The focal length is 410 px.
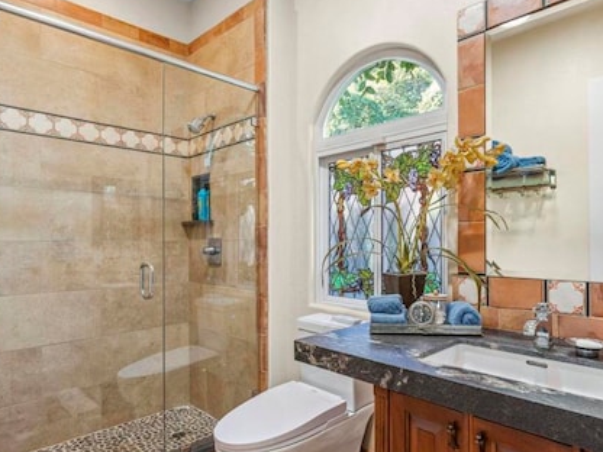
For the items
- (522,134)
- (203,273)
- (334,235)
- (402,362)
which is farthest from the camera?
(203,273)

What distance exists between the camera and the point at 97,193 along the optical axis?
8.27 ft

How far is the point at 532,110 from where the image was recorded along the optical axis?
4.65ft

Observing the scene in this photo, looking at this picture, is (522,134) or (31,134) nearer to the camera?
(522,134)

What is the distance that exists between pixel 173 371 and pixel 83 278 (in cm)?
74

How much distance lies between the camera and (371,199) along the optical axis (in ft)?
6.08

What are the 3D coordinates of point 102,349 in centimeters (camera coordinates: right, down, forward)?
(-113, 72, 249)

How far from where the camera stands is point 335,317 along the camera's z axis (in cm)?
201

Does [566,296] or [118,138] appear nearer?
[566,296]

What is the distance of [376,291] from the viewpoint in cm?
200

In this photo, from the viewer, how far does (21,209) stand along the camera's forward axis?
7.54ft

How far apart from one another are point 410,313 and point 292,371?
110cm

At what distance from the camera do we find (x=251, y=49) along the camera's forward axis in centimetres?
248

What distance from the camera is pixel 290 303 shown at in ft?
7.68

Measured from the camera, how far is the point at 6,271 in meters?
2.25

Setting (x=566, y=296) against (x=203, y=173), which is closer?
(x=566, y=296)

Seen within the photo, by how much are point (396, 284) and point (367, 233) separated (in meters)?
0.52

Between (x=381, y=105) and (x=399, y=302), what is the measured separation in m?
1.04

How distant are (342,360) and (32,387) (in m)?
1.90

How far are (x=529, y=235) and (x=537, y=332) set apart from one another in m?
0.37

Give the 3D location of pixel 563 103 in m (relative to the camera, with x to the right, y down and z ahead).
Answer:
(0.92, -0.43, 1.35)

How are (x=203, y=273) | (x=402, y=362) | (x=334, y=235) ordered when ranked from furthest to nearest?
(x=203, y=273)
(x=334, y=235)
(x=402, y=362)

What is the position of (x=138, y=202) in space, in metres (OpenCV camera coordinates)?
(-0.96, -0.14, 2.61)
